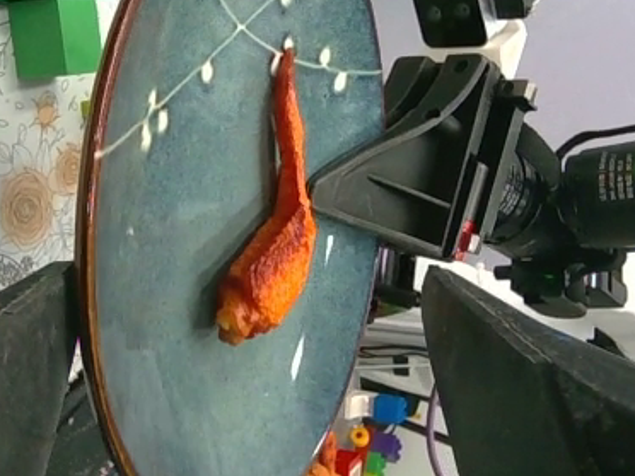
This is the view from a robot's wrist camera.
Operator: Sharing only one half of the picture, left or right, which half would mostly show the plate at (215, 427)?
Robot: Left
Operator: From the camera's view, which side of the gripper, left or right, is opposite the side the blue-and-green block at (57, 29) is on?
Robot: Right
